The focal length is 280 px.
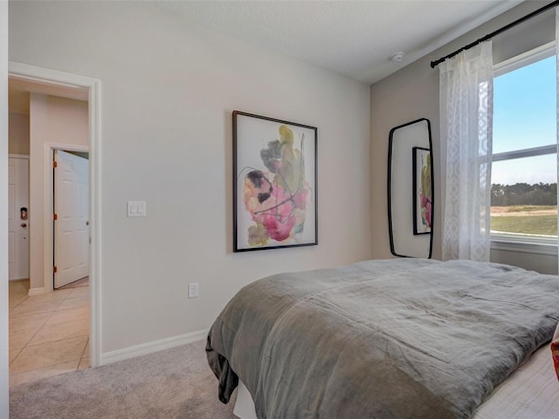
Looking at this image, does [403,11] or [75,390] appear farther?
[403,11]

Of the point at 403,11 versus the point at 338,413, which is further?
the point at 403,11

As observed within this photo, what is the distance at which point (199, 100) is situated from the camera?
237cm

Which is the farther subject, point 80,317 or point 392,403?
point 80,317

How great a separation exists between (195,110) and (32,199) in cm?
296

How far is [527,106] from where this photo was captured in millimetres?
2043

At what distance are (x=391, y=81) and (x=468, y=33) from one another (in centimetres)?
85

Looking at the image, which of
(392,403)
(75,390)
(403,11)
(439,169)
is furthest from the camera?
(439,169)

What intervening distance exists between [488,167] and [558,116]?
0.50 m

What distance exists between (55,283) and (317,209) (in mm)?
3633

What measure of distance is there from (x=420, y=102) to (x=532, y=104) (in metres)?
0.94

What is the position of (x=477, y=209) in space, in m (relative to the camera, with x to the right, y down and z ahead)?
(1.59, 0.00, 2.16)

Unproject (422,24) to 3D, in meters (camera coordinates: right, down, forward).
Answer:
(1.21, -1.56, 2.29)

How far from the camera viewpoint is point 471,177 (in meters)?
2.21

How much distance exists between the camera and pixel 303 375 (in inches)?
30.7

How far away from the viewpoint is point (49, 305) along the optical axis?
325 centimetres

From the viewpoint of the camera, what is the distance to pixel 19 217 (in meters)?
4.42

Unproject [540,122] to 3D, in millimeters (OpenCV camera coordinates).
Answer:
(1914, -638, 1960)

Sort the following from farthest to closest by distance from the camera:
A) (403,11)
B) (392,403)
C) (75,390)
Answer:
(403,11)
(75,390)
(392,403)

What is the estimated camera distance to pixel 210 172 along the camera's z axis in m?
2.41

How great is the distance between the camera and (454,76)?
235 cm

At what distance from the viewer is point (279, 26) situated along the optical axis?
92.5 inches

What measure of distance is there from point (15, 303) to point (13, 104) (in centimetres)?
277
